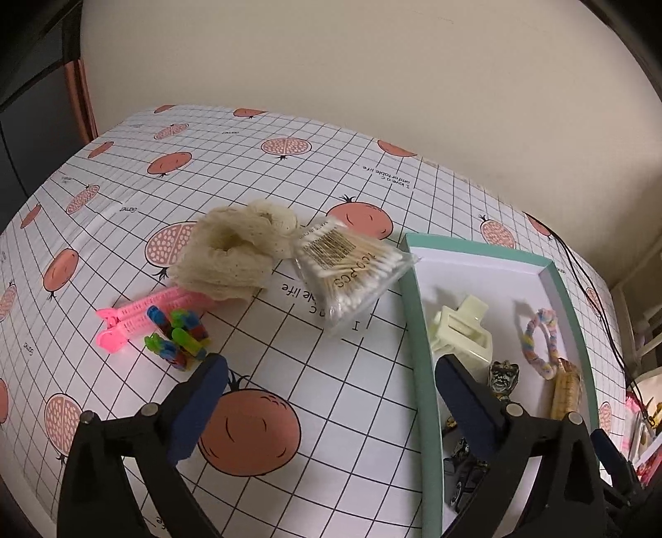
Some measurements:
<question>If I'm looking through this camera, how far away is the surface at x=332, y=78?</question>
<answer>14 inches</answer>
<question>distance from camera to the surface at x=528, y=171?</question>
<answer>13 inches</answer>
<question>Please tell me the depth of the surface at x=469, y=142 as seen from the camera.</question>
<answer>14 inches</answer>
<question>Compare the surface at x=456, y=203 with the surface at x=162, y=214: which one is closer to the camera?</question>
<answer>The surface at x=162, y=214</answer>
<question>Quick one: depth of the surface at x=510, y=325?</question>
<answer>8 inches</answer>
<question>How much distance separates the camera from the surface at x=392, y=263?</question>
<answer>7 inches</answer>
